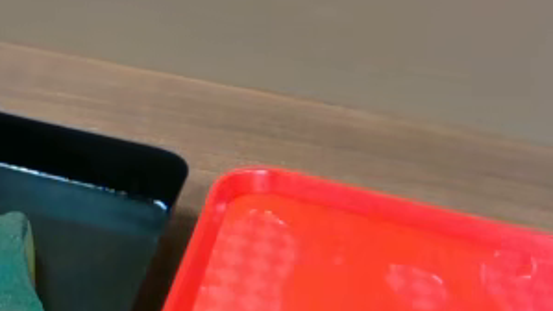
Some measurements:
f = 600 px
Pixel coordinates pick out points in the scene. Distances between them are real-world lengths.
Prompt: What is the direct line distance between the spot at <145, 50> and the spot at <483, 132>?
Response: Around 14.2 in.

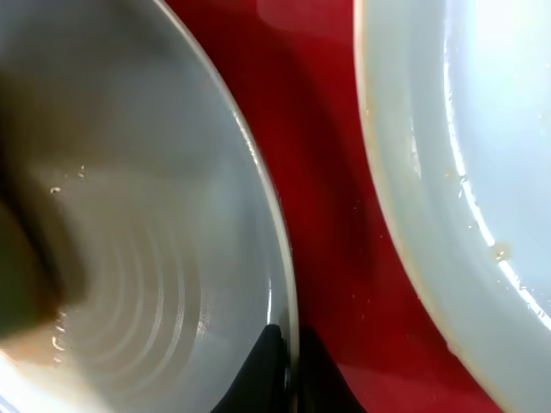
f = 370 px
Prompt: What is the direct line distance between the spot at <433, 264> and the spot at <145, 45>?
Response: Around 3.4 in.

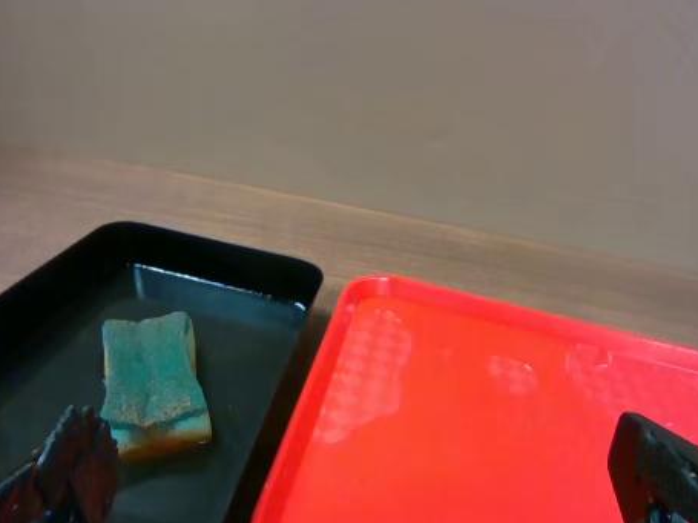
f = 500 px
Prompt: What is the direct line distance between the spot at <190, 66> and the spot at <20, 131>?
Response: Around 9.5 in.

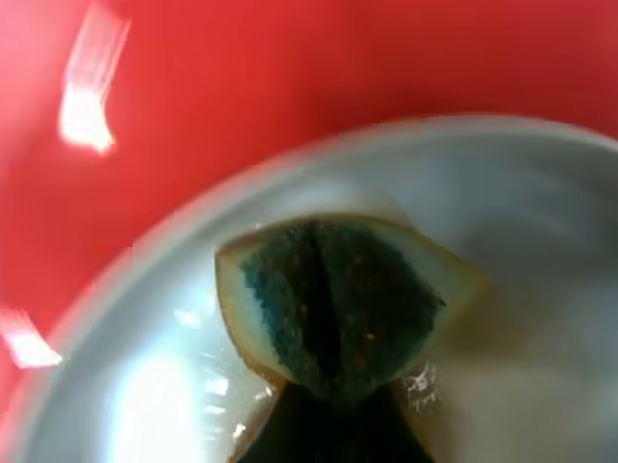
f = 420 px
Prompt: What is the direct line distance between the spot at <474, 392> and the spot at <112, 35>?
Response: Around 4.7 in.

